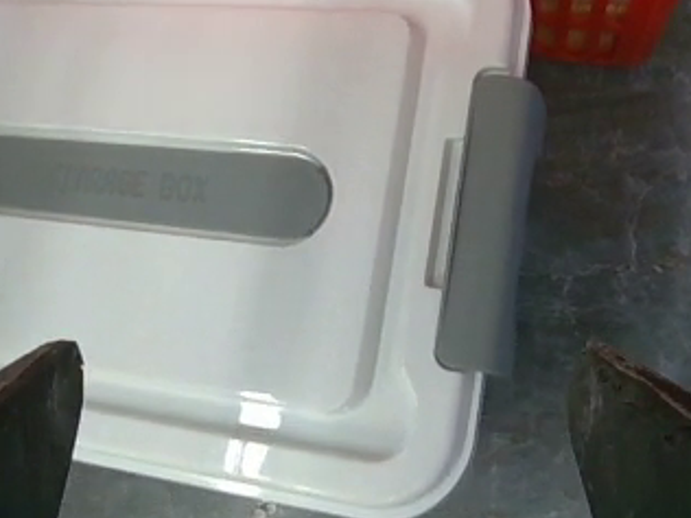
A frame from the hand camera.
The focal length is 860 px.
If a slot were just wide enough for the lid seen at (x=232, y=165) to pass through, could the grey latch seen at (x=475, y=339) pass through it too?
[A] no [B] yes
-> [B] yes
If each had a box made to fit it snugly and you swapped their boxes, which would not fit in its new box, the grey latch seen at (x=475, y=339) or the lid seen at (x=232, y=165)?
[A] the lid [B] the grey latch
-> [A] the lid
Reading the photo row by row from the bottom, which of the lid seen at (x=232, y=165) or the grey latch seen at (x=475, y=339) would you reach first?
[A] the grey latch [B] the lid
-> [A] the grey latch
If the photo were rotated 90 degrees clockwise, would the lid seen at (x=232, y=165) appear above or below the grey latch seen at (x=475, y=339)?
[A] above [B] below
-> [A] above
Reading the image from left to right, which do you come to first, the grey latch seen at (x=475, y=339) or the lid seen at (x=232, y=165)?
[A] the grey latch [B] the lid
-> [B] the lid
